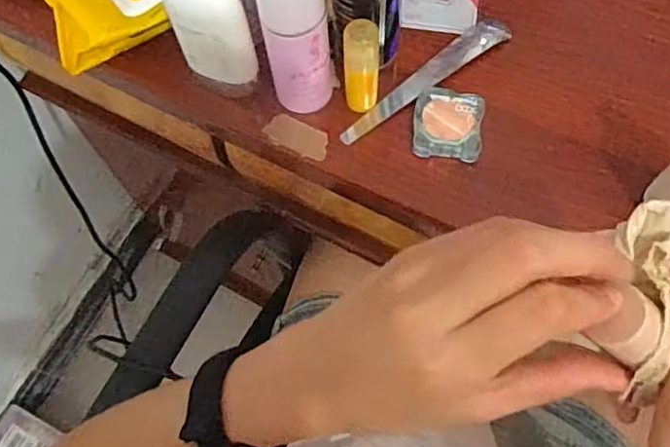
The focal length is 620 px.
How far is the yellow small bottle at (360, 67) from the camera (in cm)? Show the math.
Edges: (360, 18), (360, 113)
Real span ~ 5.8 cm
Span in pixels = 113 - 18 = 95 px
Distance from the camera = focal length * real span / span in pixels = 620 * 5.8 / 95 = 37.9 cm
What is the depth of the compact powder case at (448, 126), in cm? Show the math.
Edges: (448, 89), (448, 159)
Real span ~ 4.5 cm
Span in pixels = 159 - 89 = 70 px
Distance from the camera = focal length * real span / span in pixels = 620 * 4.5 / 70 = 39.9 cm
